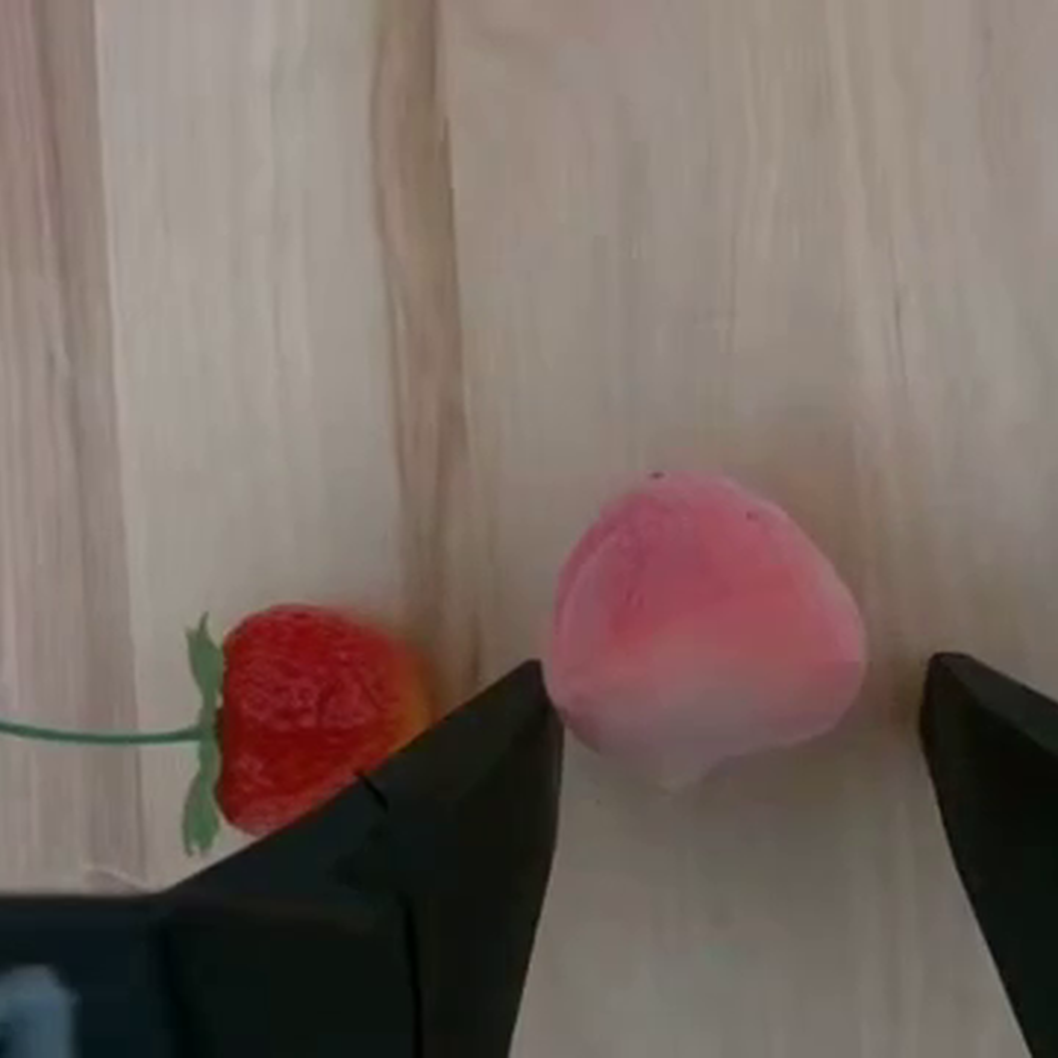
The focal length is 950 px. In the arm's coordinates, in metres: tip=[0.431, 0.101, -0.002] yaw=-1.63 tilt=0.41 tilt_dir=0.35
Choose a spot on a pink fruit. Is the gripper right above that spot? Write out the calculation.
Pink fruit: at (709, 656)
Going straight down, the gripper lands at: (743, 695)
Offset right in the picture: about -0.001 m
Offset up in the picture: about 0.006 m
Picture right, in the arm's axes = (cos(yaw), sin(yaw)) = (cos(-1.63), sin(-1.63)) = (-0.059, -0.998)
Picture up, in the arm's axes = (-sin(yaw), cos(yaw)) = (0.998, -0.059)
Move = offset right * picture right + offset up * picture up = -0.001 * (-0.059, -0.998) + 0.006 * (0.998, -0.059) = (0.006, 0.001) m
New position = tip + move = (0.431, 0.101) + (0.006, 0.001) = (0.437, 0.102) m
Distance to move = sqrt(0.006^2 + 0.001^2) = 0.006 m
Lined up (within 0.02 m)? 0.006 < 0.02, so yes
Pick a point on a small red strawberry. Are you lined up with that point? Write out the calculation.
Small red strawberry: at (315, 703)
Going straight down, the gripper lands at: (743, 695)
Offset right in the picture: about -0.047 m
Offset up in the picture: about -0.001 m
Picture right, in the arm's axes = (cos(yaw), sin(yaw)) = (cos(-1.63), sin(-1.63)) = (-0.059, -0.998)
Picture up, in the arm's axes = (-sin(yaw), cos(yaw)) = (0.998, -0.059)
Move = offset right * picture right + offset up * picture up = -0.047 * (-0.059, -0.998) + (-0.001) * (0.998, -0.059) = (0.002, 0.047) m
New position = tip + move = (0.431, 0.101) + (0.002, 0.047) = (0.433, 0.148) m
Distance to move = sqrt(0.002^2 + 0.047^2) = 0.047 m
Lined up (within 0.02 m)? 0.047 >= 0.02, so no
